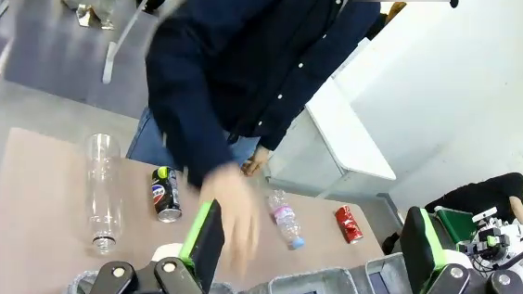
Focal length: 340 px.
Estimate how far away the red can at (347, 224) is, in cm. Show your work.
Actual span ≈ 12.5 cm
Edges: (340, 208), (356, 241)
Span in pixels = √((356 − 340)² + (241 − 208)²) = 37 px
Distance = focal length × actual span ÷ span in pixels = 340 × 12.5 ÷ 37 = 114.9 cm
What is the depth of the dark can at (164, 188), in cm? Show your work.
Actual span ≈ 11.8 cm
Edges: (161, 167), (169, 222)
Span in pixels = √((169 − 161)² + (222 − 167)²) = 56 px
Distance = focal length × actual span ÷ span in pixels = 340 × 11.8 ÷ 56 = 71.6 cm
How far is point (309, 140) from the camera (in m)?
2.449
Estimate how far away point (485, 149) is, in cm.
307.6
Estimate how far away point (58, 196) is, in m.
0.516
